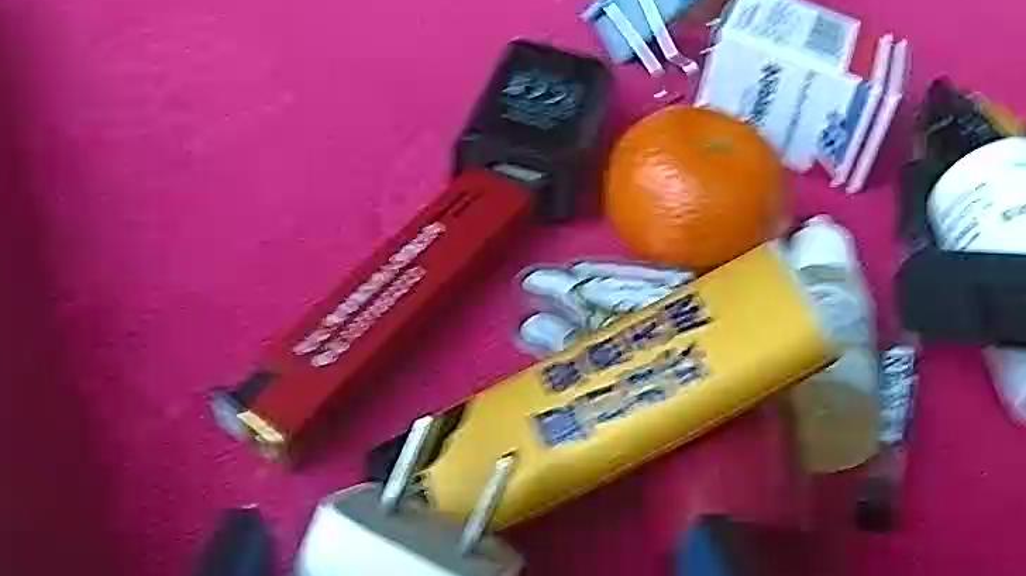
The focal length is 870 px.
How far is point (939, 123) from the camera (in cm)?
20.8
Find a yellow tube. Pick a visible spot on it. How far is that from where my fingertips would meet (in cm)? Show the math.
Where the fingertips would meet: at (469, 552), depth ≈ 13.1 cm
Yellow tube: at (739, 335), depth ≈ 12.2 cm
Forward = object depth - fingertip depth = 12.2 - 13.1 = -0.9 cm
Right of the fingertips ≈ 3.9 cm
Down from the fingertips ≈ -3.3 cm
Total distance = √(forward² + right² + down²) = √((-0.9)² + 3.9² + (-3.3)²) = 5.2 cm
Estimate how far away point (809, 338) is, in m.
0.12
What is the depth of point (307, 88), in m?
0.23
